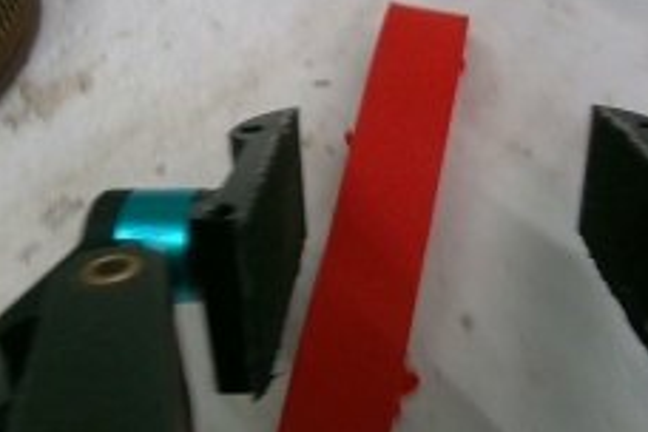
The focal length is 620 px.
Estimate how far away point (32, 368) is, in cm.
4.9
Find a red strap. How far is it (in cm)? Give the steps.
Location: (382, 262)
Edge pixels: (320, 263), (419, 287)
Apparent size = sqrt((419 - 320)^2 + (287 - 263)^2) = 102 px
Physical size: about 1.3 cm
Depth = focal length * physical size / apparent size = 620 * 1.3 / 102 = 7.9 cm
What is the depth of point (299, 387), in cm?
8.0
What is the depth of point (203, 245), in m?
0.064
